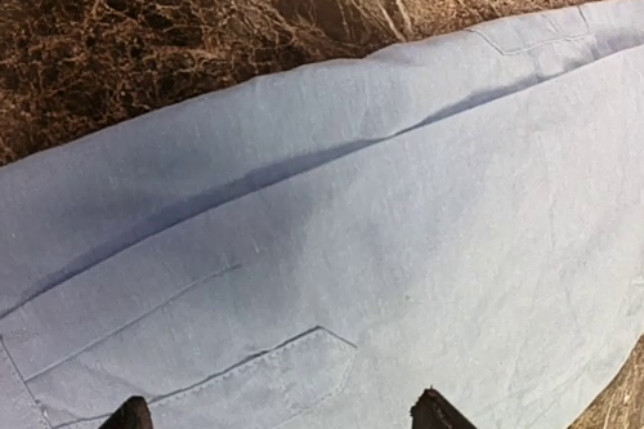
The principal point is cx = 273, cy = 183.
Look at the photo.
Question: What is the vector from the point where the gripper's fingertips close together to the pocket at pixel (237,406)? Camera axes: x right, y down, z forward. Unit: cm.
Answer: (-1.5, 2.3, 4.6)

